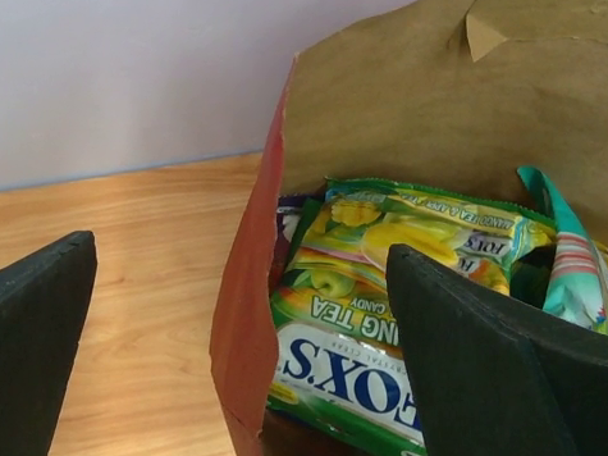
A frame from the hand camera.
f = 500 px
* **the paper bag at pixel column 507, row 71 horizontal side vs hand:** Right.
* **forward end effector travel left to the paper bag at pixel column 507, row 71:** 10.7 centimeters.
